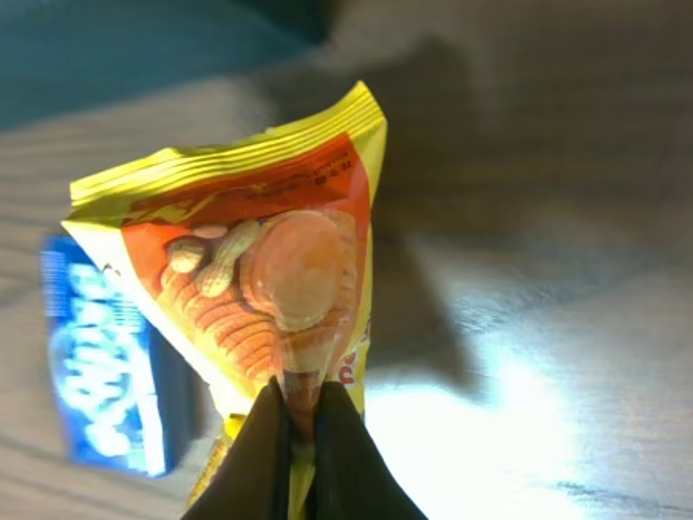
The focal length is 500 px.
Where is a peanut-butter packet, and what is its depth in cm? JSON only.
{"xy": [229, 228], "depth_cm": 8.8}
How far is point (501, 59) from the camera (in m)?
0.12
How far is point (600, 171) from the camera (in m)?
0.12
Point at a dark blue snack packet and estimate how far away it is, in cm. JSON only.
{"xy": [122, 381], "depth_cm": 15.1}
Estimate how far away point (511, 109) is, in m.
0.12
